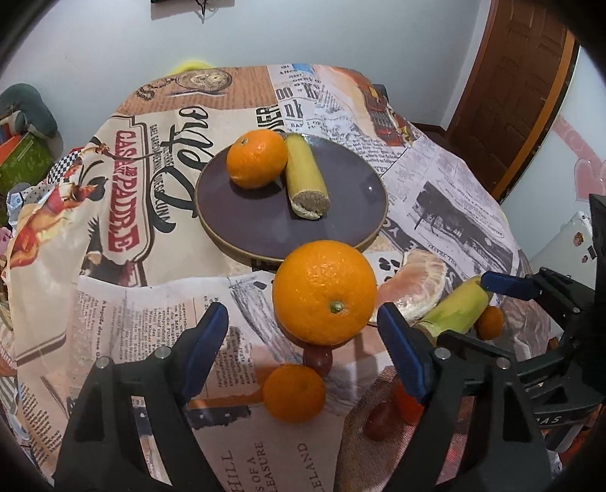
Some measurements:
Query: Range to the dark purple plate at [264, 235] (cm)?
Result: 19.8
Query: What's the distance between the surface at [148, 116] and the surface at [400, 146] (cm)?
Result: 44.6
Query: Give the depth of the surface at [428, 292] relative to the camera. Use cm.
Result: 16.5
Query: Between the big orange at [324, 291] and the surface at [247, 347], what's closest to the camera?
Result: big orange at [324, 291]
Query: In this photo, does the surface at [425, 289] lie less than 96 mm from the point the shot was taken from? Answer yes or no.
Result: no
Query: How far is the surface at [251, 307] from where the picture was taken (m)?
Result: 0.164
